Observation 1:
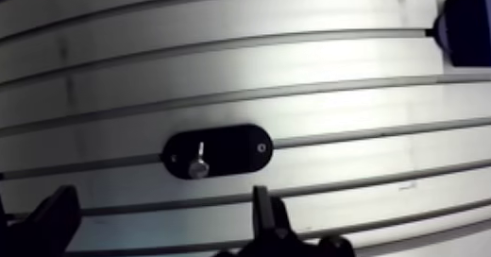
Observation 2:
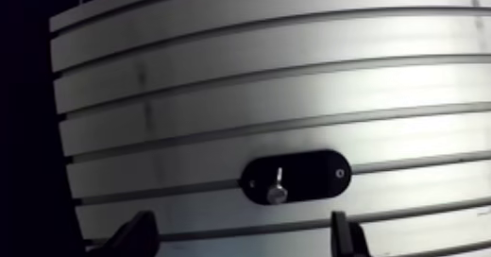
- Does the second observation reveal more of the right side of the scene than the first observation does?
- no
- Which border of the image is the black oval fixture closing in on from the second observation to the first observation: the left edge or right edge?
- left edge
